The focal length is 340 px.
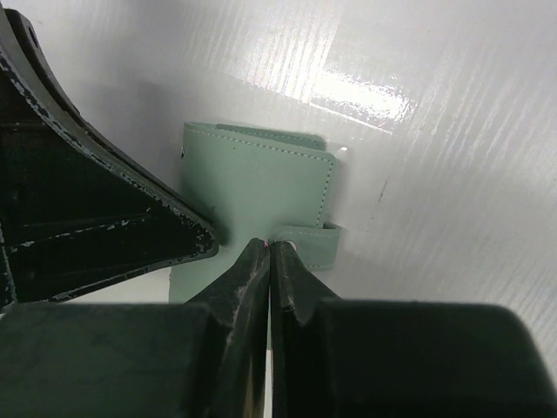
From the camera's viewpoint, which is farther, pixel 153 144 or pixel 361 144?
pixel 153 144

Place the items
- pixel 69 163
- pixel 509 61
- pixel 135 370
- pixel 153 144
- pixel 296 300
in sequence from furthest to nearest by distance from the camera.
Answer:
pixel 153 144, pixel 509 61, pixel 69 163, pixel 296 300, pixel 135 370

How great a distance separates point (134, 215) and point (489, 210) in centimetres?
15.6

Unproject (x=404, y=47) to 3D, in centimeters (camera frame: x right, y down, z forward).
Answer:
(5.6, -7.3, 15.1)

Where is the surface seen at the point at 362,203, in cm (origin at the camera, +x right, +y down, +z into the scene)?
(4.1, -0.3, 16.7)

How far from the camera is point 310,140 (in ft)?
0.54

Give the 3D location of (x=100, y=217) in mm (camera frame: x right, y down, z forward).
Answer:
(-66, 3, 124)

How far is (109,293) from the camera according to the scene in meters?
0.21

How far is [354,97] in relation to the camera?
0.16 metres

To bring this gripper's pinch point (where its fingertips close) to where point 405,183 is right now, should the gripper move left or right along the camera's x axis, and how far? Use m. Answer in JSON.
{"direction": "right", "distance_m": 0.062}

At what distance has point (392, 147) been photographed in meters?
0.16

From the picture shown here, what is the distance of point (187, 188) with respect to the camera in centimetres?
17.6

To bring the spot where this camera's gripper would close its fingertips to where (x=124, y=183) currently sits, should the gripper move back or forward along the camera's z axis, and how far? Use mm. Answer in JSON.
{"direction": "back", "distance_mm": 23}

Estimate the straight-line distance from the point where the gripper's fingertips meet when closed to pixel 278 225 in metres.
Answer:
0.02

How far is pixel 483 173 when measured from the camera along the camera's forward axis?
15.4 centimetres

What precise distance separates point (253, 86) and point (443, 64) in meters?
0.09

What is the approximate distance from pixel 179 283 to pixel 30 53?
4.88 inches

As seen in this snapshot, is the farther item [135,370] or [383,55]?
[383,55]

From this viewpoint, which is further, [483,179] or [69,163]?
[483,179]

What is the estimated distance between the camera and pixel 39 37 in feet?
0.61

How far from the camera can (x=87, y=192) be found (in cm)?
11.9

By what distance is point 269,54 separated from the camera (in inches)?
6.43

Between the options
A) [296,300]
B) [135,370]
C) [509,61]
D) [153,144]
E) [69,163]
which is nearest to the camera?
[135,370]

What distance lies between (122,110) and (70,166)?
8.3 centimetres

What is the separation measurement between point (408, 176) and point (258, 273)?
96 millimetres

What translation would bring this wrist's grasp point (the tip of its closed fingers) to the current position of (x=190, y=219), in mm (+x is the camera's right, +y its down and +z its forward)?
(-36, -15, -3)

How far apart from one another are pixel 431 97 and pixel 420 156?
27mm
